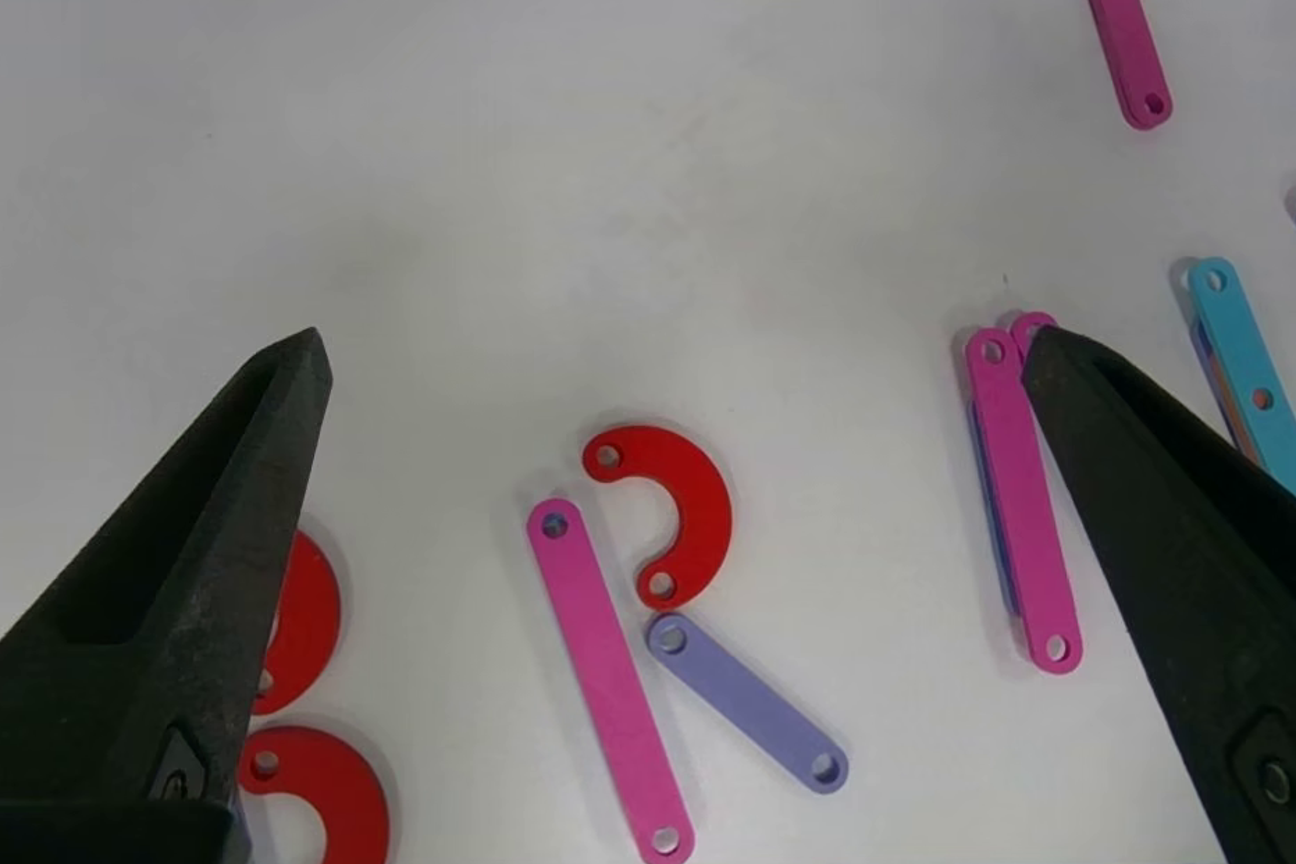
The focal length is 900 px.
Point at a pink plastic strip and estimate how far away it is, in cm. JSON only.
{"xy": [606, 676], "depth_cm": 31.1}
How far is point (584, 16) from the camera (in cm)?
36.3
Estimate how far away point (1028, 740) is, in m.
0.331
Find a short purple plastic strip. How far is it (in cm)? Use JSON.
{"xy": [682, 646], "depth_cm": 32.0}
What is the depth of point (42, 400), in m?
0.319
